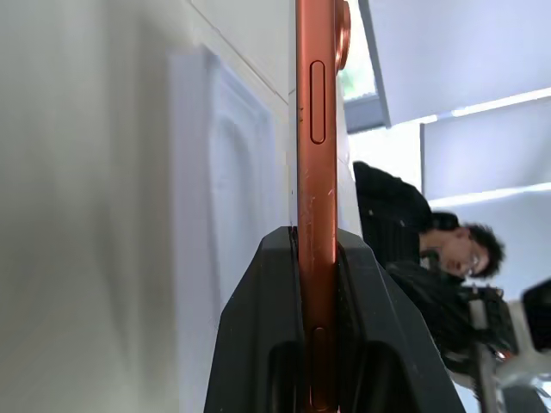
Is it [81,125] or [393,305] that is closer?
[393,305]

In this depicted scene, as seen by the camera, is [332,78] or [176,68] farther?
[176,68]

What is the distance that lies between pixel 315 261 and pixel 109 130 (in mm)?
102

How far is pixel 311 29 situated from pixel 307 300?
0.061 m

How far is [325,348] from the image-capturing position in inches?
2.81

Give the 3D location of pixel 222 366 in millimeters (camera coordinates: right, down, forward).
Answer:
(-9, 27, 58)

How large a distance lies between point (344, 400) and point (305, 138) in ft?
0.179

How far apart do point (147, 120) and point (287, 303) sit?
4.72 inches

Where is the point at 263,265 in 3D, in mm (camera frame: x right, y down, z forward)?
(-2, 12, 72)

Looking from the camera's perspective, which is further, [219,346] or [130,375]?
[130,375]

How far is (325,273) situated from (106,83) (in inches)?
4.55

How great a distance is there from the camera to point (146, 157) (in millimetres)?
147

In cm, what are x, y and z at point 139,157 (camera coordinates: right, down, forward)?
(-5.7, -2.1, 14.3)

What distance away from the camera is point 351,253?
0.247 ft

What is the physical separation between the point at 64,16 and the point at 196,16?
0.097 meters

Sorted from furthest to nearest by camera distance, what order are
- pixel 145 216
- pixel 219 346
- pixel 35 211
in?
1. pixel 145 216
2. pixel 35 211
3. pixel 219 346

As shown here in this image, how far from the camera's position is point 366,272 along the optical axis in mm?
70

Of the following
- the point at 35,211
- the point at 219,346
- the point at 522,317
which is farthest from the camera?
the point at 522,317

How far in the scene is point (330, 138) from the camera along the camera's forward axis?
75 millimetres

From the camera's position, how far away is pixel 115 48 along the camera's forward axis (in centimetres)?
13.8

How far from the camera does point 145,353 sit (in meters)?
0.131

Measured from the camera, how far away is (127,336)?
125 millimetres

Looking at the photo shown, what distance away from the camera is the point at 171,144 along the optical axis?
16.1 cm
